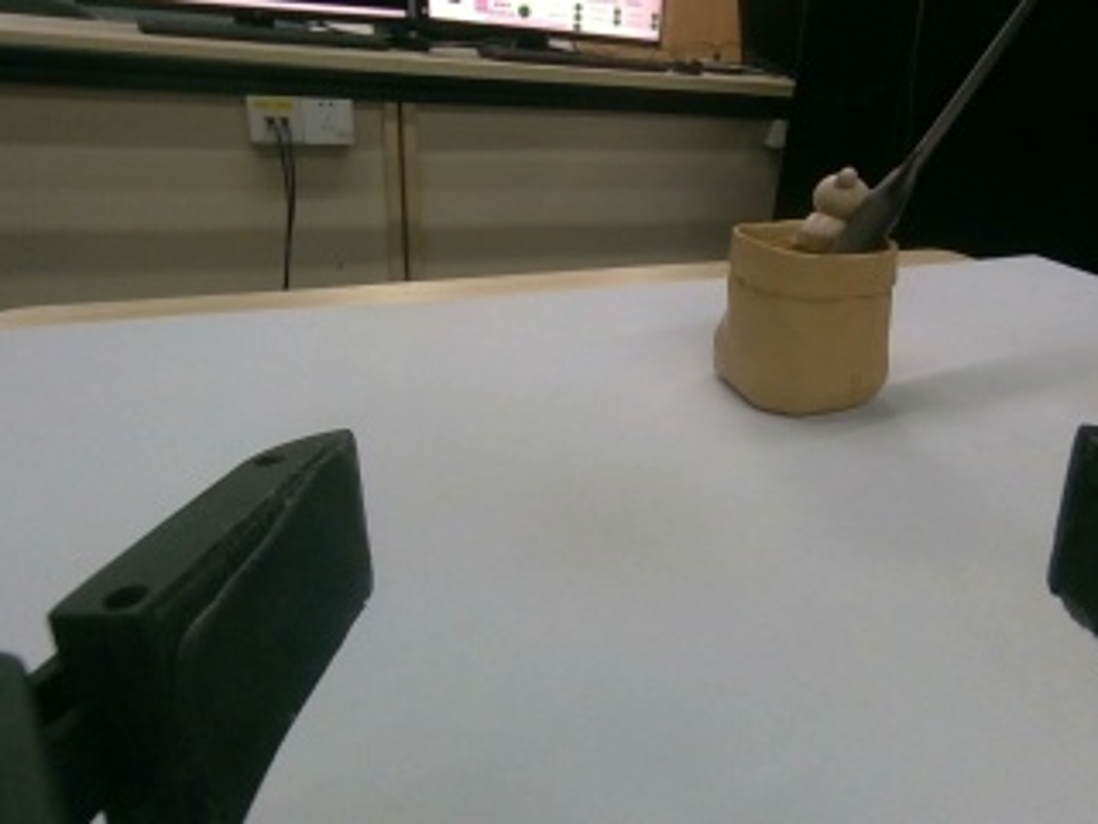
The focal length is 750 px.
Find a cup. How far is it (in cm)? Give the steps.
Position in the image: (804, 327)
Endpoints: (795, 415), (810, 254)
Size in pixels = √((810 - 795)² + (415 - 254)²) = 162 px
Real size ≈ 7.5 cm
Depth = focal length × real size / size in pixels = 750 × 7.5 / 162 = 34.7 cm
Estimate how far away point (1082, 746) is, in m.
0.195
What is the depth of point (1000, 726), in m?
0.198
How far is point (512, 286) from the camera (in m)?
0.543
